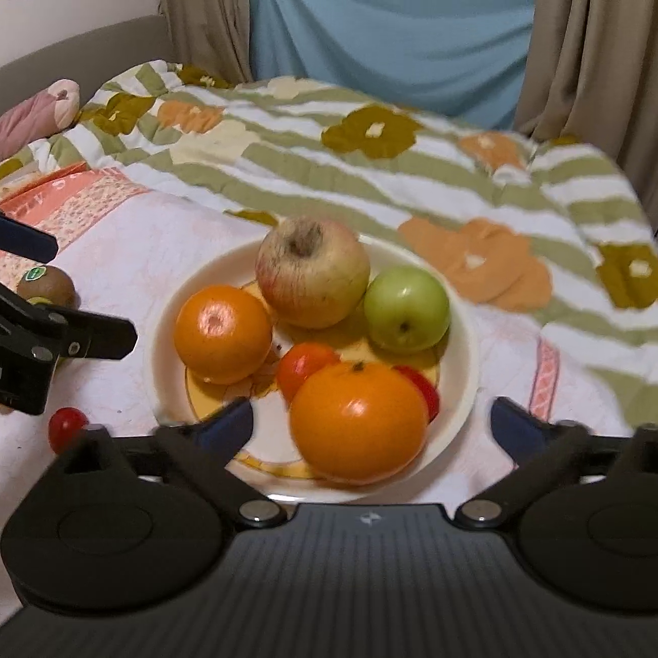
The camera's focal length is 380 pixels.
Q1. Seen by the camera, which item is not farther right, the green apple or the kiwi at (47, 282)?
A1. the kiwi

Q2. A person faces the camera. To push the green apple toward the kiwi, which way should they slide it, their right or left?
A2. right

